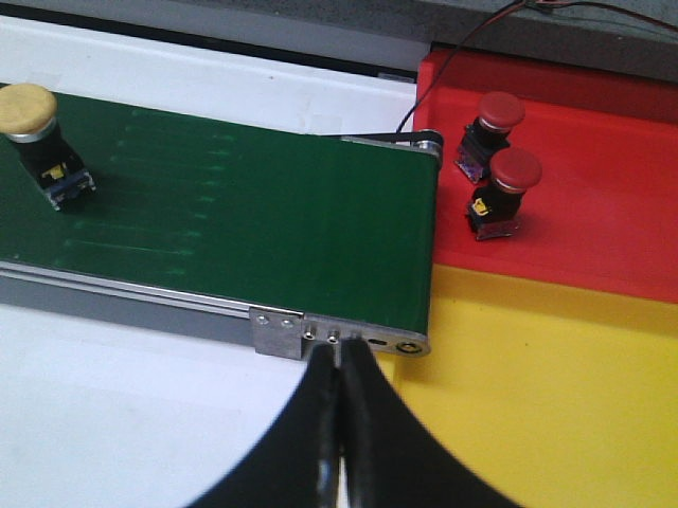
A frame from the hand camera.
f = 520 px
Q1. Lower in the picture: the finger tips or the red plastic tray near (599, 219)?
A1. The finger tips

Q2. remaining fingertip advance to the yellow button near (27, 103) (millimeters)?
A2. Approximately 210 millimeters

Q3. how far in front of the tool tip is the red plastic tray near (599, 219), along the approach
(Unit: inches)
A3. Approximately 13.6 inches

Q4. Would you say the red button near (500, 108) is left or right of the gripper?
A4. Right

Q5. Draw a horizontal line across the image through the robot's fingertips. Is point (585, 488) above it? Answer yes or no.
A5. No

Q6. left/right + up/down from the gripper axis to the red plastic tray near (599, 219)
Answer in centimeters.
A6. Right: 22.6 centimeters, down: 7.3 centimeters

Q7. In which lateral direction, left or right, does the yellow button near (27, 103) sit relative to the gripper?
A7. Left

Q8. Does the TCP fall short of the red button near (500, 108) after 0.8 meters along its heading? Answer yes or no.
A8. No

